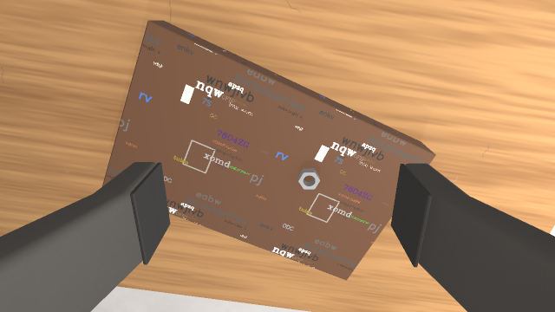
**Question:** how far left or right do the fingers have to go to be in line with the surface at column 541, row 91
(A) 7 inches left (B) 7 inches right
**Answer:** (B)

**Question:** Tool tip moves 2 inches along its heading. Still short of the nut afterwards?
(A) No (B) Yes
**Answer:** (B)

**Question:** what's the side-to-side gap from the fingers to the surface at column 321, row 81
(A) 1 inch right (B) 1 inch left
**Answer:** (A)

